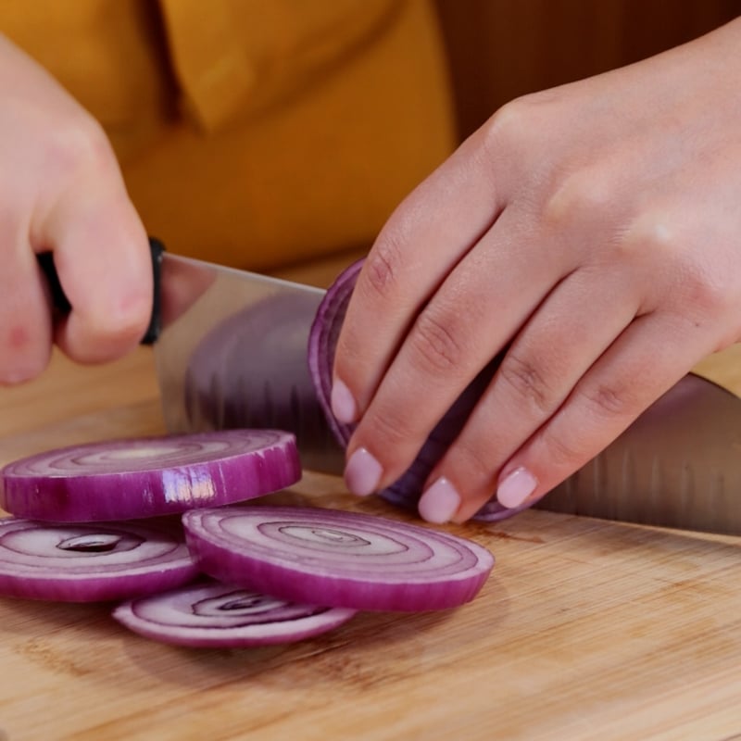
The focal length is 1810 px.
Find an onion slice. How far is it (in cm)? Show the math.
Location: (335, 557)
Opposite edges: (185, 537), (485, 576)
Apparent size = sqrt((485 - 185)^2 + (576 - 537)^2) = 303 px
Real size: about 7.3 cm
Depth = focal length * real size / apparent size = 1810 * 7.3 / 303 = 43.6 cm
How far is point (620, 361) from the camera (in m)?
0.46
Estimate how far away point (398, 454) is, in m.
0.49
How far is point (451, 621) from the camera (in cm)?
44.8
